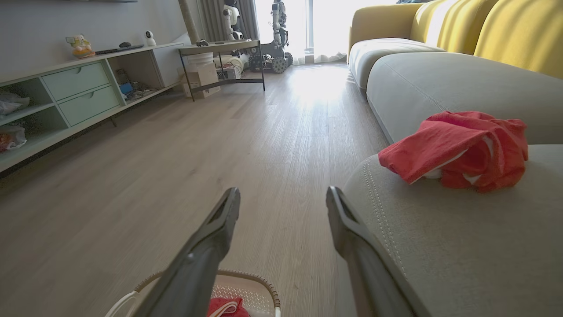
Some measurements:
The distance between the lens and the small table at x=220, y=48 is 1.919 m.
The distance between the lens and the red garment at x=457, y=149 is 0.239 m.
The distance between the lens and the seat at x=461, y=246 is 0.228 m.
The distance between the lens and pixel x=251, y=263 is 0.630 m.
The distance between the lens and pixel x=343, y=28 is 3.343 m.
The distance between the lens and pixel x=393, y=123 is 0.934 m.
